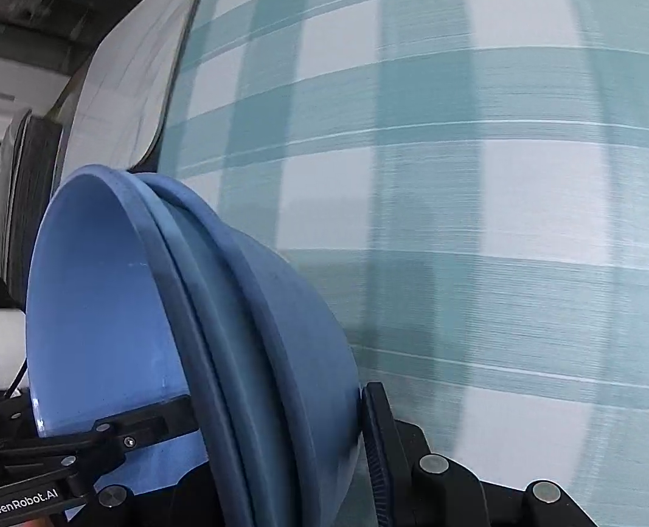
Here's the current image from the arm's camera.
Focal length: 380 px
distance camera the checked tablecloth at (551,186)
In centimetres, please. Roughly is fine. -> Around 18 centimetres.
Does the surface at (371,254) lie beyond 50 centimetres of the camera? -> No.
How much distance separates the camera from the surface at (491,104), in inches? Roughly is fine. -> Around 8 inches.
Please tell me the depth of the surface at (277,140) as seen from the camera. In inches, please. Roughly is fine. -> Around 11 inches.
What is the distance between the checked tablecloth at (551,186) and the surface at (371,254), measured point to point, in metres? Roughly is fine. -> Around 0.12 metres.
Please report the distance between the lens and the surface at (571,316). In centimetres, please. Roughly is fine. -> Around 17 centimetres.
